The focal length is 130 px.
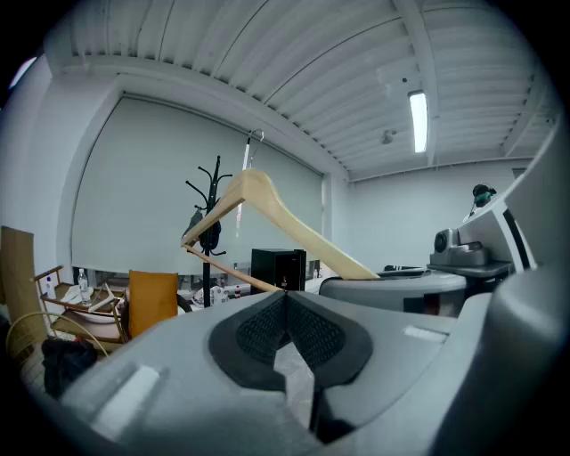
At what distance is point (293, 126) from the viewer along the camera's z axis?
182.3cm

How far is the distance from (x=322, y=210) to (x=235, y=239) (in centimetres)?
190.2

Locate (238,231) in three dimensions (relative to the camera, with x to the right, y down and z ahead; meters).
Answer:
(-0.545, 0.053, 1.491)

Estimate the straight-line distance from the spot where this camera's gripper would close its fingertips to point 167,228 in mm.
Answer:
1413

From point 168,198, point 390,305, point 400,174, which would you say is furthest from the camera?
point 400,174

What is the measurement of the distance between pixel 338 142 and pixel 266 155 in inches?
55.32

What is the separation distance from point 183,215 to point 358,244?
11.401 ft

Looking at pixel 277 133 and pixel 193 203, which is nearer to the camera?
pixel 193 203

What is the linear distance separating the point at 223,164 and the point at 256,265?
1196mm

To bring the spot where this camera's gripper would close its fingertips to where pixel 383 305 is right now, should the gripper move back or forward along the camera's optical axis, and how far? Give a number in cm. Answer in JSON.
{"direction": "back", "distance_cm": 4.5}

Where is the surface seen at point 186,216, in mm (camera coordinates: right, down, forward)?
(-961, -93, 1130)

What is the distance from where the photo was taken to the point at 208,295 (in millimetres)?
845

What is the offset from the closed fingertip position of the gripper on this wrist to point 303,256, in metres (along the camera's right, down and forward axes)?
(0.171, 0.250, 1.239)

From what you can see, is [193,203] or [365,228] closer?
[193,203]

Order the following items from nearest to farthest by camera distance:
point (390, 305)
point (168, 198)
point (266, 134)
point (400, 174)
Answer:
point (390, 305)
point (168, 198)
point (266, 134)
point (400, 174)

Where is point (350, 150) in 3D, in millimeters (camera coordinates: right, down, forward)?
(1297, -1536, 2333)

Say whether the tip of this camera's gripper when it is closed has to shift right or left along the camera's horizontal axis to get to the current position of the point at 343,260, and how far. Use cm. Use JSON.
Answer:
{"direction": "right", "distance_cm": 4.0}

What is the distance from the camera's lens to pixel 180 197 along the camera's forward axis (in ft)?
3.574

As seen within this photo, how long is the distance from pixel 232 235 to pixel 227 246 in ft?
0.422

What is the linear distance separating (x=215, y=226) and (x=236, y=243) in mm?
569

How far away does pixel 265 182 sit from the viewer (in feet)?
0.527

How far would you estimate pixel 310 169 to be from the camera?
253.5 cm

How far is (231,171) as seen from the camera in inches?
57.37

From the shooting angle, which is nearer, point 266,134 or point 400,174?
point 266,134

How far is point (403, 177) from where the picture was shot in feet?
8.135

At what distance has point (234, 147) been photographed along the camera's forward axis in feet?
4.875

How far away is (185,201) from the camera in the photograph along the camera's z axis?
3.694ft
